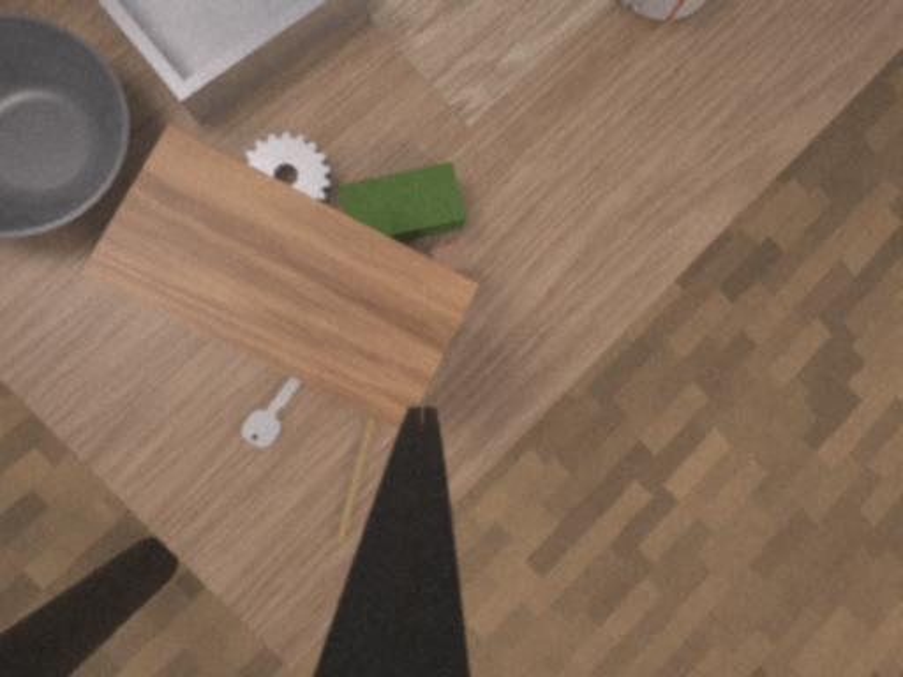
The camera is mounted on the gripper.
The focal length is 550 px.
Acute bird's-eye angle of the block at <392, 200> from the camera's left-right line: 14 deg
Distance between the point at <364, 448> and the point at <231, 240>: 162 mm
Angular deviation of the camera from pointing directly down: 8 deg
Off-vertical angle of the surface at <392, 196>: 90 deg
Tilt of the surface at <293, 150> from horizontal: 1 deg
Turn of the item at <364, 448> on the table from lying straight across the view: 76 deg
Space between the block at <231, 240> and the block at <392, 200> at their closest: 8 mm
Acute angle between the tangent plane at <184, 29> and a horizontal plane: 0 deg
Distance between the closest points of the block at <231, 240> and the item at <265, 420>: 8 mm
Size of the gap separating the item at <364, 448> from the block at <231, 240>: 10 mm
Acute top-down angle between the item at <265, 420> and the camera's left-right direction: 55 deg
